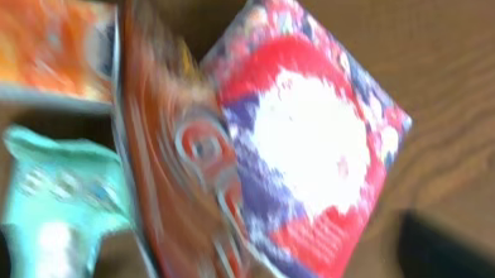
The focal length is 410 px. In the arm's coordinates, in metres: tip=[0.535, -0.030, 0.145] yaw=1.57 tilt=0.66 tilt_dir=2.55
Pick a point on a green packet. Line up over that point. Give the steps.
Green packet: pixel (68, 200)
Spot straight below the gripper: (106, 203)
Error right in the picture ≈ -0.016 m
Error up in the picture ≈ 0.001 m
Picture right, in the arm's axes = (cos(yaw), sin(yaw)) = (cos(1.57), sin(1.57)) = (0.001, 1.000)
Picture up, in the arm's axes = (-sin(yaw), cos(yaw)) = (-1.000, 0.001)
Move = error right * picture right + error up * picture up = -0.016 * (0.001, 1.000) + 0.001 * (-1.000, 0.001) = (-0.001, -0.016) m
Target = tip + move = (0.535, -0.030) + (-0.001, -0.016) = (0.534, -0.046) m
Length of the move = sqrt((-0.001)^2 + (-0.016)^2) = 0.016 m
Already lined up (within 0.02 m)? 0.016 < 0.02, so yes
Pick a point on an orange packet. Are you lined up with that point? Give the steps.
Orange packet: pixel (38, 62)
Spot straight below the gripper: (106, 203)
Error right in the picture ≈ -0.031 m
Error up in the picture ≈ 0.063 m
Picture right, in the arm's axes = (cos(yaw), sin(yaw)) = (cos(1.57), sin(1.57)) = (0.001, 1.000)
Picture up, in the arm's axes = (-sin(yaw), cos(yaw)) = (-1.000, 0.001)
Move = error right * picture right + error up * picture up = -0.031 * (0.001, 1.000) + 0.063 * (-1.000, 0.001) = (-0.063, -0.031) m
Target = tip + move = (0.535, -0.030) + (-0.063, -0.031) = (0.472, -0.061) m
Length of the move = sqrt((-0.063)^2 + (-0.031)^2) = 0.070 m
Lined up (within 0.02 m)? 0.070 >= 0.02, so no
